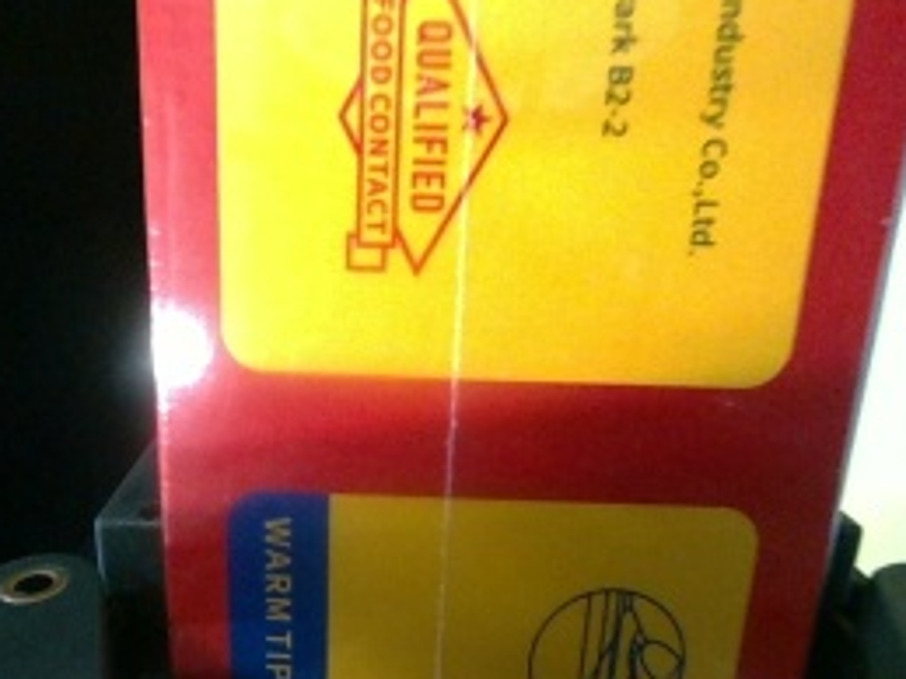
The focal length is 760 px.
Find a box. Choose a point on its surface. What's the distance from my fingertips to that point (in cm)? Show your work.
Where the fingertips would meet: at (422, 474), depth ~ 11.2 cm
Box: at (508, 418), depth ~ 6.6 cm
Ahead = object depth - fingertip depth = 6.6 - 11.2 = -4.6 cm
Right of the fingertips ~ 0.4 cm
Down from the fingertips ~ -0.8 cm
Total distance = sqrt(ahead**2 + right**2 + down**2) = sqrt((-4.6)**2 + 0.4**2 + (-0.8)**2) = 4.7 cm
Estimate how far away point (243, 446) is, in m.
0.069
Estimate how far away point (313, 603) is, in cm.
7.2
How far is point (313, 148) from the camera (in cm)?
6.2
